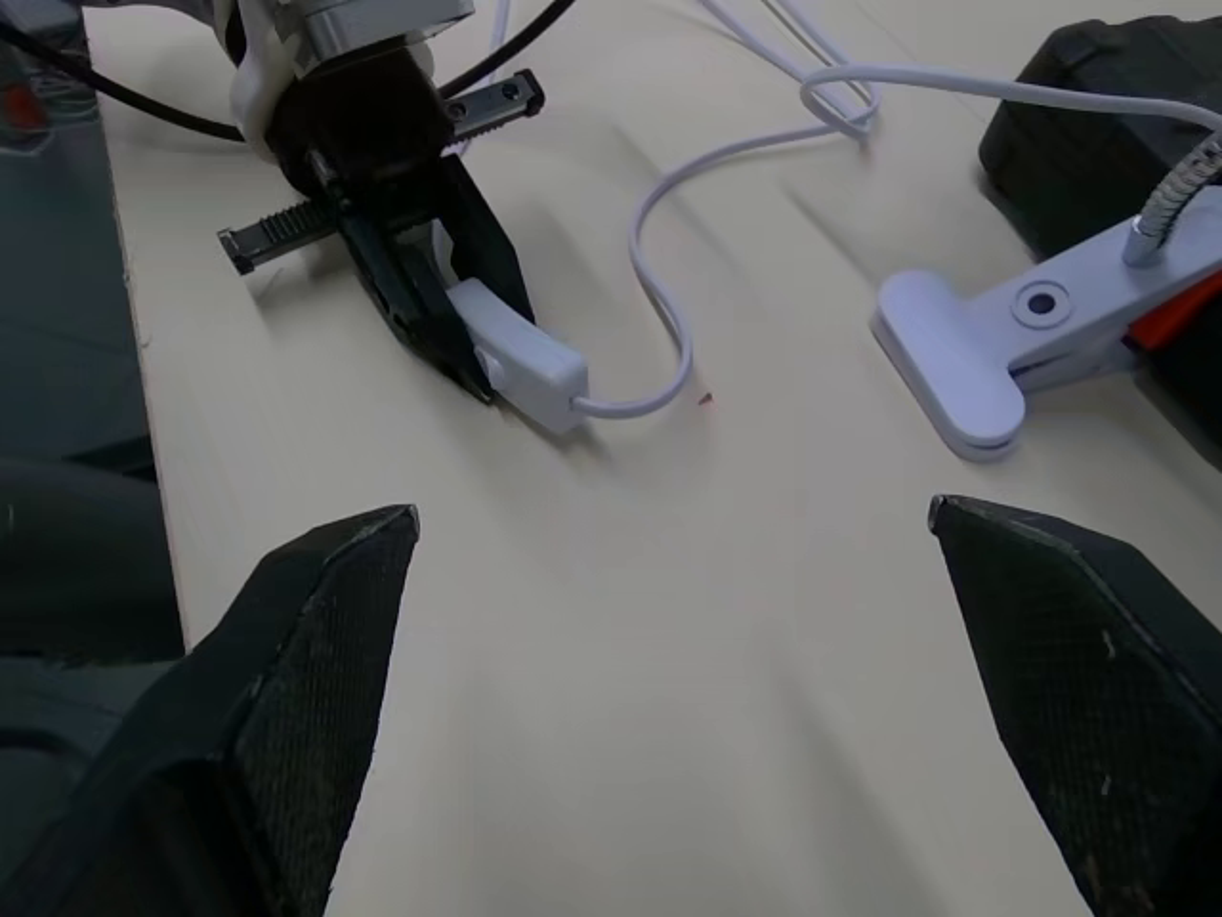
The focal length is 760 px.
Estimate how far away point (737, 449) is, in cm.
24.5
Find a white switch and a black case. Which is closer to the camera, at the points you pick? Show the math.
White switch: pixel (526, 363), depth ≈ 21.8 cm
Black case: pixel (1095, 169), depth ≈ 27.9 cm
Depths: 21.8 < 27.9
Closer to the camera: white switch
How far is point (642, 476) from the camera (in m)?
0.235
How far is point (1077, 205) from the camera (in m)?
0.290
